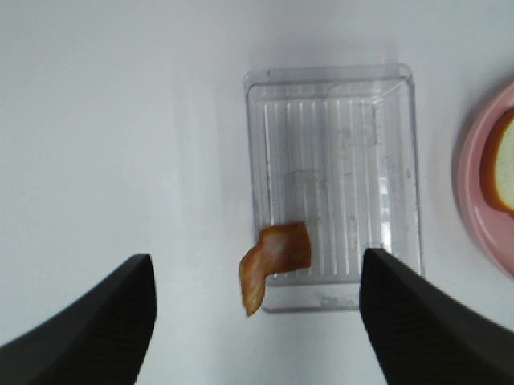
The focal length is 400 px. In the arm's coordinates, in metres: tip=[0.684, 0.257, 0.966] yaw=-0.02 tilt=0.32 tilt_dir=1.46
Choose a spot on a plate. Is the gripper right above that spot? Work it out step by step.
Plate: pixel (490, 224)
Spot straight below the gripper: (241, 198)
Offset right in the image ≈ 0.224 m
Offset up in the image ≈ -0.019 m
Image right, in the arm's axes = (cos(yaw), sin(yaw)) = (cos(-0.02), sin(-0.02)) = (1.000, -0.020)
Image up, in the arm's axes = (-sin(yaw), cos(yaw)) = (0.020, 1.000)
Move = offset right * image right + offset up * image up = 0.224 * (1.000, -0.020) + (-0.019) * (0.020, 1.000) = (0.224, -0.023) m
Target = tip + move = (0.684, 0.257) + (0.224, -0.023) = (0.908, 0.234) m
Distance to move = sqrt(0.224^2 + (-0.023)^2) = 0.225 m
Lined up (within 0.02 m)? 0.225 >= 0.02, so no
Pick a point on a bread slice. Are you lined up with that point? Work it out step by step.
Bread slice: pixel (496, 164)
Spot straight below the gripper: (241, 198)
Offset right in the image ≈ 0.216 m
Offset up in the image ≈ 0.035 m
Image right, in the arm's axes = (cos(yaw), sin(yaw)) = (cos(-0.02), sin(-0.02)) = (1.000, -0.020)
Image up, in the arm's axes = (-sin(yaw), cos(yaw)) = (0.020, 1.000)
Move = offset right * image right + offset up * image up = 0.216 * (1.000, -0.020) + 0.035 * (0.020, 1.000) = (0.217, 0.031) m
Target = tip + move = (0.684, 0.257) + (0.217, 0.031) = (0.901, 0.288) m
Distance to move = sqrt(0.217^2 + 0.031^2) = 0.219 m
Lined up (within 0.02 m)? 0.219 >= 0.02, so no
